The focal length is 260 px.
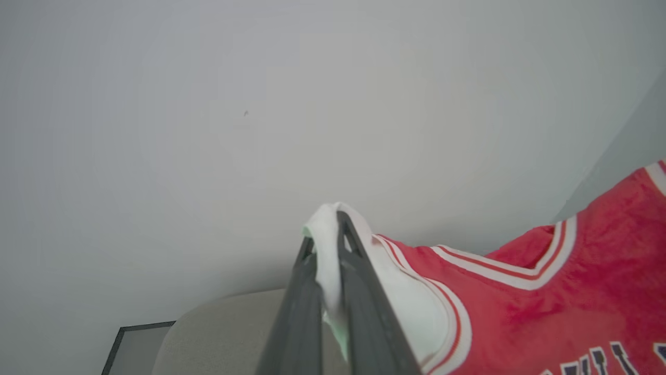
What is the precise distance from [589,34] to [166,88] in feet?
2.194

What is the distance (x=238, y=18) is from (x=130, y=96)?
7.46 inches

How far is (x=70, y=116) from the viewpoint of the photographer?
0.354 m

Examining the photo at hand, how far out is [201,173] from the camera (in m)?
0.444

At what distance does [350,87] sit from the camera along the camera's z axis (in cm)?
39.4

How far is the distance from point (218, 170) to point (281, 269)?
0.306 metres

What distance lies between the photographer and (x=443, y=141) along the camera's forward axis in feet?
1.569

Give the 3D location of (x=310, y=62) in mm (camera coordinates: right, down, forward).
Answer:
(-27, -170, 365)

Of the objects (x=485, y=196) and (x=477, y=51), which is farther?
(x=485, y=196)

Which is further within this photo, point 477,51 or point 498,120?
point 498,120

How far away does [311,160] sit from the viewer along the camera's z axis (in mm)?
461

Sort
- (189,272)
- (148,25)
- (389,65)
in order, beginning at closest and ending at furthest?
(148,25) → (389,65) → (189,272)

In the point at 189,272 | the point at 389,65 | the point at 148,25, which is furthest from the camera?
the point at 189,272

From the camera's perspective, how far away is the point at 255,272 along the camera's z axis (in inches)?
24.28

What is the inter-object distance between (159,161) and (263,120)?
189mm

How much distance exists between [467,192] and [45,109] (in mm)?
755

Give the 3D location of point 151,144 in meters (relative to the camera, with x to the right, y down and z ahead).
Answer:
(-0.284, -0.057, 0.401)

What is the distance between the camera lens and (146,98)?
14.13 inches

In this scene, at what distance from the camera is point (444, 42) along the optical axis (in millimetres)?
374

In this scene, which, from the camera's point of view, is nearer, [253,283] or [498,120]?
[498,120]

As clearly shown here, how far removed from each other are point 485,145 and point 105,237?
742mm

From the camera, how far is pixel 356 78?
38.8 centimetres

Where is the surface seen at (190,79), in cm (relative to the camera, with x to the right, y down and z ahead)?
(-19.6, -14.1, 35.4)
